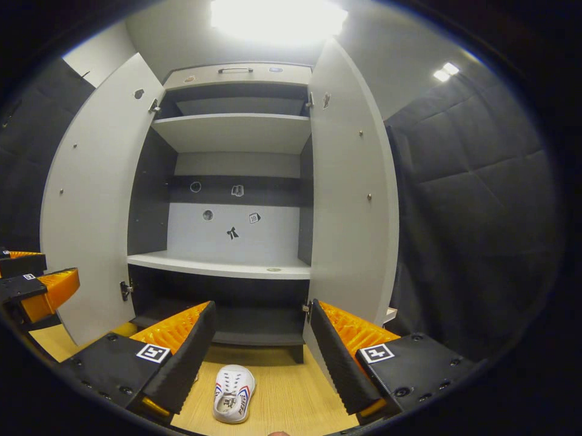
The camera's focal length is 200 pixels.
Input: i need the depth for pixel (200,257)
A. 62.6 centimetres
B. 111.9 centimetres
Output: A
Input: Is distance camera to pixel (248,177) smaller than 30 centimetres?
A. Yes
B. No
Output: B
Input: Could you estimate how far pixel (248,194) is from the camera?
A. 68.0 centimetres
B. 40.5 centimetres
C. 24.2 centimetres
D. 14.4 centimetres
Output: A
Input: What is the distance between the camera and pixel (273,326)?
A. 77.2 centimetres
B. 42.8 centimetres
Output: B
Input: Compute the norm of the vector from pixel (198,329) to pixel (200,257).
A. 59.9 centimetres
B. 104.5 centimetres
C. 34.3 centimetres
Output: A
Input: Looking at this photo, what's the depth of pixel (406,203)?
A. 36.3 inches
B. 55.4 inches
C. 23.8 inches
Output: A
